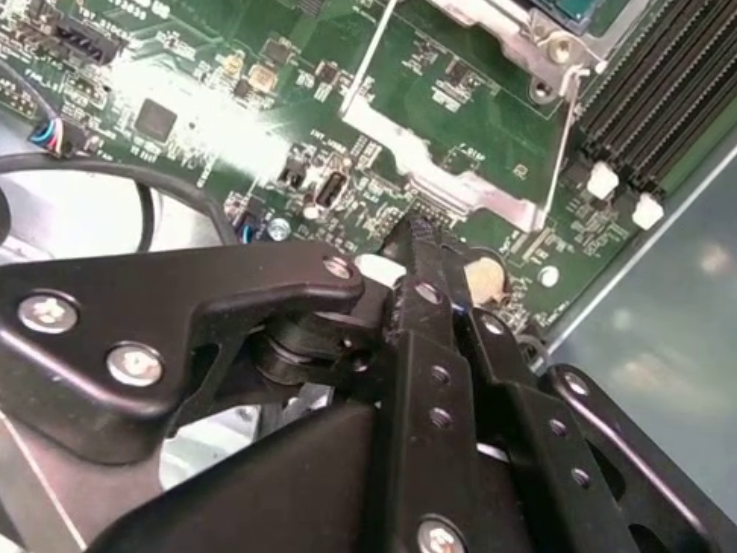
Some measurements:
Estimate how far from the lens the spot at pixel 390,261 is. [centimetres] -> 15.4 centimetres
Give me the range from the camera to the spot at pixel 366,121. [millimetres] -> 195 millimetres
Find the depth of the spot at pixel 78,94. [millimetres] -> 190 millimetres
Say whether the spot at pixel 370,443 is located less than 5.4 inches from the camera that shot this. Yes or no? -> yes
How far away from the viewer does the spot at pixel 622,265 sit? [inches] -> 8.5 inches
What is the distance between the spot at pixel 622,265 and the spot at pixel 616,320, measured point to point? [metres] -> 0.021 metres
